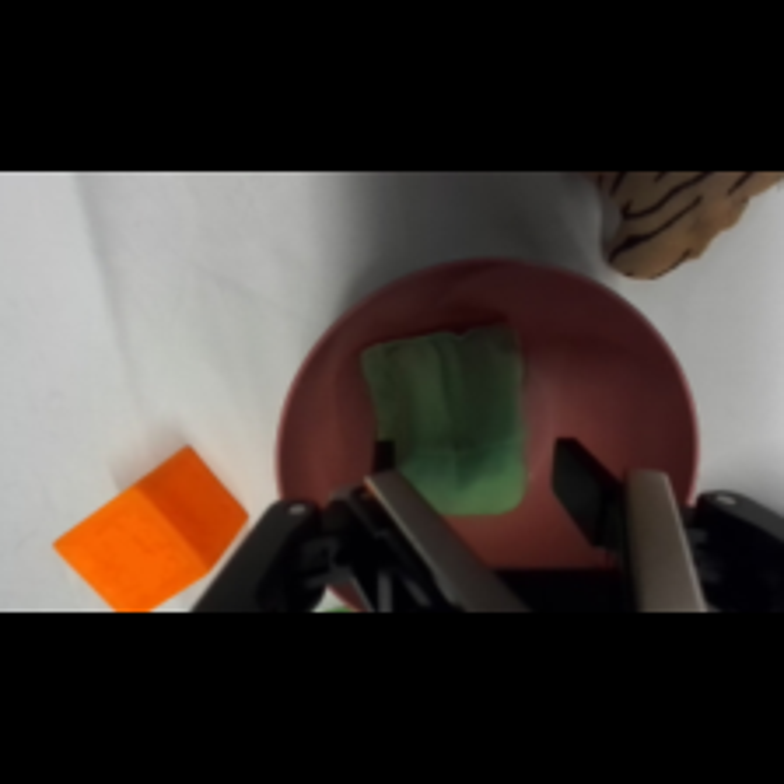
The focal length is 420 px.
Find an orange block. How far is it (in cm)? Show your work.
Pixel: (155, 533)
Opposite edges: (124, 494), (188, 582)
Size in pixels = sqrt((188 - 124)^2 + (582 - 494)^2) = 109 px
True size: about 5.2 cm
Depth = focal length * true size / size in pixels = 420 * 5.2 / 109 = 20.0 cm
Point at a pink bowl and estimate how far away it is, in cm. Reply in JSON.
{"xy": [614, 369], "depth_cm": 19.4}
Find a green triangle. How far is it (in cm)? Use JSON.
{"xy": [449, 421], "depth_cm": 19.1}
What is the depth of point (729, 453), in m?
0.233
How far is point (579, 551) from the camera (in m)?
0.212
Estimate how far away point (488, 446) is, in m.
0.193
